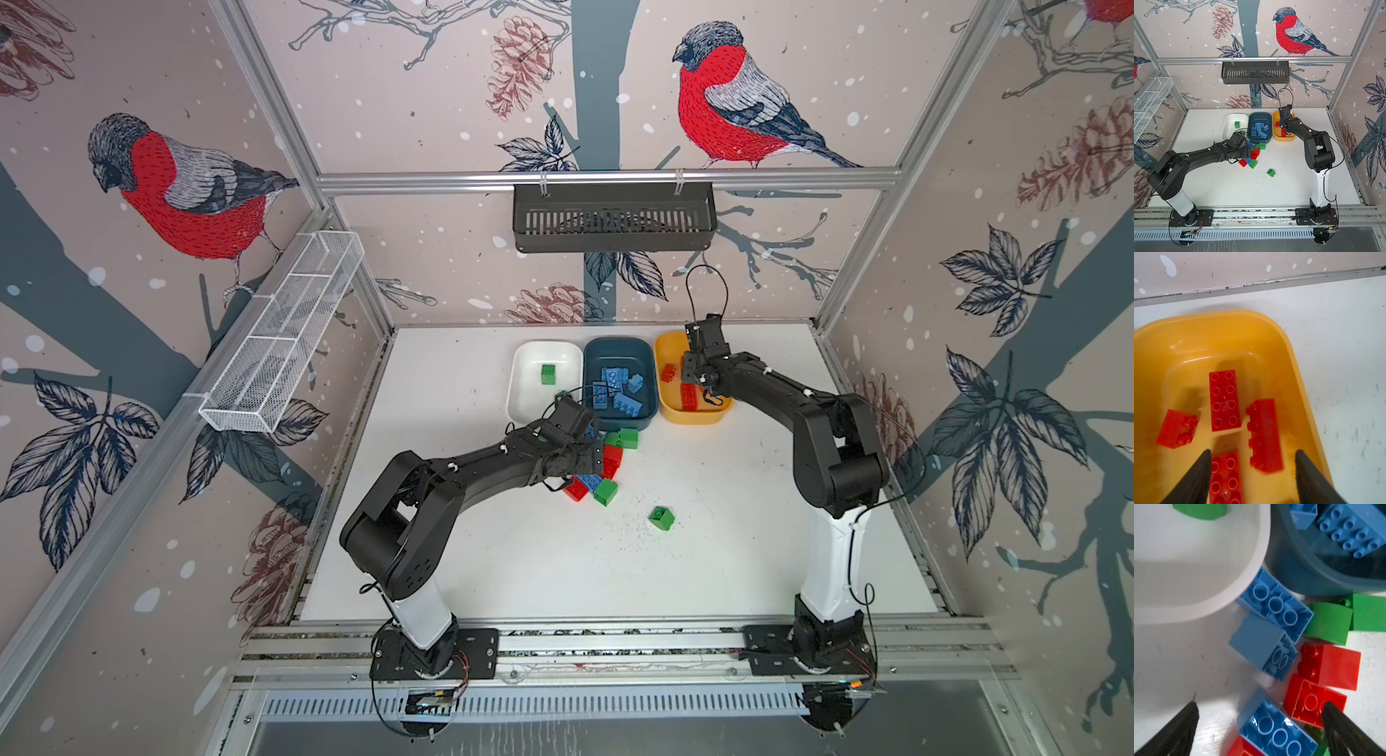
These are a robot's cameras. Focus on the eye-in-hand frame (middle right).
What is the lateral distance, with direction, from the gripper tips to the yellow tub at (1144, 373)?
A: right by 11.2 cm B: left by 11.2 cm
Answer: B
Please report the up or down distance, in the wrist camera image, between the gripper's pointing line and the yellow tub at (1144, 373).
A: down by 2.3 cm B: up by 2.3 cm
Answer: B
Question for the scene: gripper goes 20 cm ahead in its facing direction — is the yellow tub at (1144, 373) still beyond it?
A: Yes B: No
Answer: B
